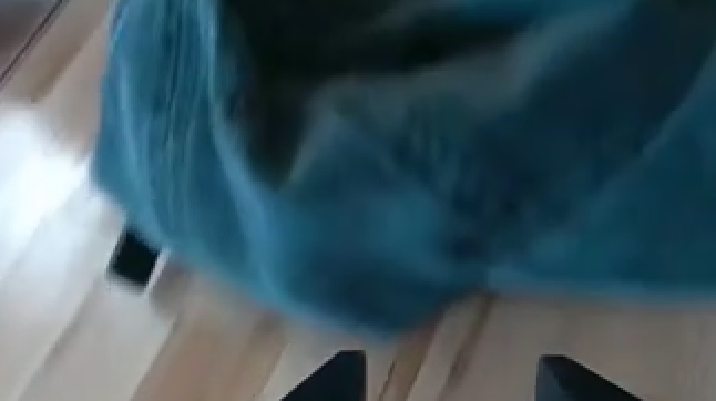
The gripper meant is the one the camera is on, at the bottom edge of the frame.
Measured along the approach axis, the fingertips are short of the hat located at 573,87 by 7.4 centimeters.
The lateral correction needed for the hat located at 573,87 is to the right.
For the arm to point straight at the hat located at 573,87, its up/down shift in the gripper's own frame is 3.8 centimeters up.
